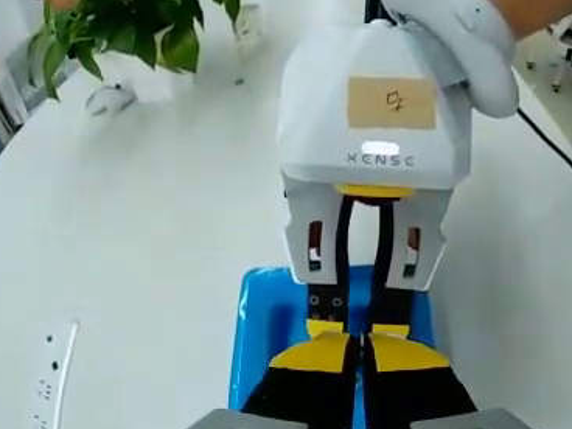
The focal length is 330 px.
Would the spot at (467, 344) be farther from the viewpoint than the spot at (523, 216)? No.
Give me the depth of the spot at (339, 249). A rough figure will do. 7 inches.
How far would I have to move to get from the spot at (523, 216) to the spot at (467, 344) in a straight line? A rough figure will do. 6 inches.
